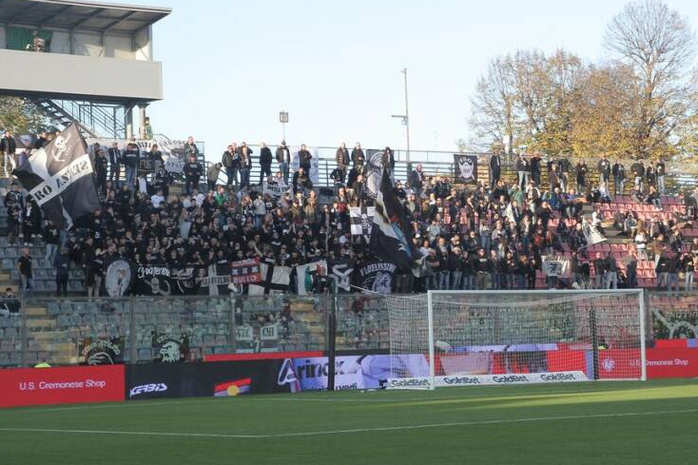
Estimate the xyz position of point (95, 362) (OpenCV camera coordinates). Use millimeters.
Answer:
(-6123, 3152, 31260)

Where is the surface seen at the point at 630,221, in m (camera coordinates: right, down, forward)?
(10.84, -0.44, 49.13)

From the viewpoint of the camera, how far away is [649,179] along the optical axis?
54.1 metres

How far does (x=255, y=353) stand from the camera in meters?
33.7

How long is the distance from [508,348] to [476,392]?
5635mm

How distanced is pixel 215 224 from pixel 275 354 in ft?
17.4

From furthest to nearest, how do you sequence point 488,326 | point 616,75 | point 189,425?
point 616,75 → point 488,326 → point 189,425

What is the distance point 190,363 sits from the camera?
3138 centimetres

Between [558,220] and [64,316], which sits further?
[558,220]

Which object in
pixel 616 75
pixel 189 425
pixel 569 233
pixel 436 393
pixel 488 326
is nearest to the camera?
pixel 189 425

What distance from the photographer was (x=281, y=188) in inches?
1713

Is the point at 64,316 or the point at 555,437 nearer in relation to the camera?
the point at 555,437

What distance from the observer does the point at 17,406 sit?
28.8 metres

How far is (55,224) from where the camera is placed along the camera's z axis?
35.2 metres

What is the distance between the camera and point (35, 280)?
35495 millimetres

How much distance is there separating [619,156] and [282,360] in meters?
47.5

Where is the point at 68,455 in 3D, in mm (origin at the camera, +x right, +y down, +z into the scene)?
(-3189, 2547, 14725)

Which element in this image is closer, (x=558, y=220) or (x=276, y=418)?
(x=276, y=418)

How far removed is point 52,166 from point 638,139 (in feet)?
165

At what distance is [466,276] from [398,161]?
11.5 m

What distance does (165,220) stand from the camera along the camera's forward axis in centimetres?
3694

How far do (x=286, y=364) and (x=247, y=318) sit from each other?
1655 mm

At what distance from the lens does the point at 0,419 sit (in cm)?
2316
